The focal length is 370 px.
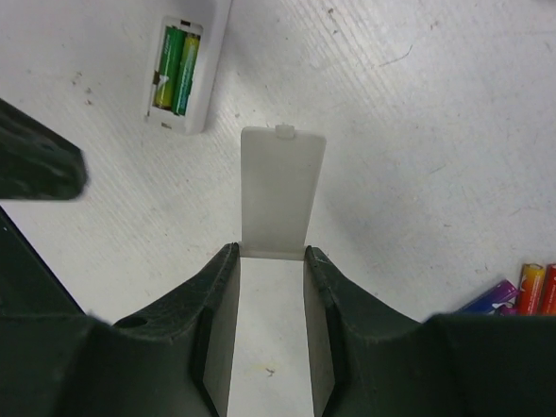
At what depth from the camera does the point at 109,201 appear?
0.263 m

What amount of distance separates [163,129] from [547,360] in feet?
0.791

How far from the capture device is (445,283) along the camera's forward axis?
0.783ft

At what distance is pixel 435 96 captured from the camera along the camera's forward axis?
20.9cm

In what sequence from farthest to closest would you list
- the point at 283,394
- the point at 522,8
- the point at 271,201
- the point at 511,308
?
the point at 283,394
the point at 511,308
the point at 522,8
the point at 271,201

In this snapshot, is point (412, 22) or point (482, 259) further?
point (482, 259)

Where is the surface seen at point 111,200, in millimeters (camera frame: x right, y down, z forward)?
(-118, -6, 263)

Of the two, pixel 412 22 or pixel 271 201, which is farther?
pixel 412 22

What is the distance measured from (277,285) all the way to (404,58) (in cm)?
16.3

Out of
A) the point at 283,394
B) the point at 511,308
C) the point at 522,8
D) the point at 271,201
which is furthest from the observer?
the point at 283,394

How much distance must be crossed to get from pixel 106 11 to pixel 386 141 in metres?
0.189

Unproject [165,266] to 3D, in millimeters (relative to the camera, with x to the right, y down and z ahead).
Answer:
(-82, 42, 270)

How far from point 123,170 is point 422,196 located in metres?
0.198

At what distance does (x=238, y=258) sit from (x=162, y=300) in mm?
47

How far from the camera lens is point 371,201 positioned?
9.14 inches

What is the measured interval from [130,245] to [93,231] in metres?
0.030

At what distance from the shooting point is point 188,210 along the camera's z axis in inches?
10.04

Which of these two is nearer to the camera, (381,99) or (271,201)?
(271,201)

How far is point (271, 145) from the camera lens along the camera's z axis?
0.341 ft

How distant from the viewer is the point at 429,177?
22.2 cm

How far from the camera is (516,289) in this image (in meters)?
0.230

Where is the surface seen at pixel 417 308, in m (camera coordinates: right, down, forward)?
(0.093, 0.067, 0.246)

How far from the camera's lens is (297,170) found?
0.112 metres
